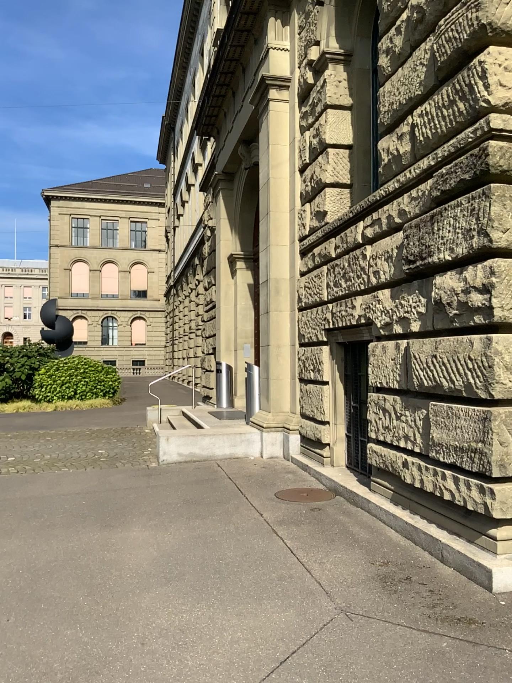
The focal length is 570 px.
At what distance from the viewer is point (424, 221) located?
468cm

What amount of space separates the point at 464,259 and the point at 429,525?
6.77ft

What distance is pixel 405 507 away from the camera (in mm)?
4871

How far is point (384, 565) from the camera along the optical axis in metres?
3.99

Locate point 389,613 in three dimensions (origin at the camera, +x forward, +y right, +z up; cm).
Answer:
(335, 79, -164)

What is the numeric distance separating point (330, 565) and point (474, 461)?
124cm

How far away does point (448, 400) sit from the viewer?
4.27m

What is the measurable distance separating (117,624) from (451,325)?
3024mm

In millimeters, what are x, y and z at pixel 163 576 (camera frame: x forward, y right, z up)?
(3814, -617, -1619)

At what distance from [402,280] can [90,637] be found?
3591 millimetres

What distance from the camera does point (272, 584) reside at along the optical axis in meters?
3.73

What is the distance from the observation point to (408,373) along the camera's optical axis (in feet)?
16.0

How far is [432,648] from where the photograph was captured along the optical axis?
2975 mm

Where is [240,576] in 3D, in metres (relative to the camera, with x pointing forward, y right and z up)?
(3.84, -0.10, -1.63)

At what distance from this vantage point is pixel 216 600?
3.51 metres

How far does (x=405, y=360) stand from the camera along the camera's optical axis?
491cm
